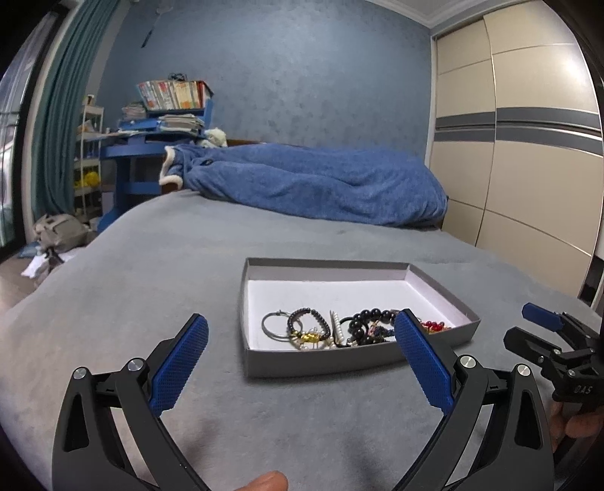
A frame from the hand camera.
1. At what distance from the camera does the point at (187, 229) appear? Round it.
Its depth is about 52 cm.
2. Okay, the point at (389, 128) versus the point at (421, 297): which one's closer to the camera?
The point at (421, 297) is in front.
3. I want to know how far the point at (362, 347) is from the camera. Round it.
18 cm.
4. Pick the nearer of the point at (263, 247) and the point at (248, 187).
Should be the point at (263, 247).
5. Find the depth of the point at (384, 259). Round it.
I'd estimate 53 cm.
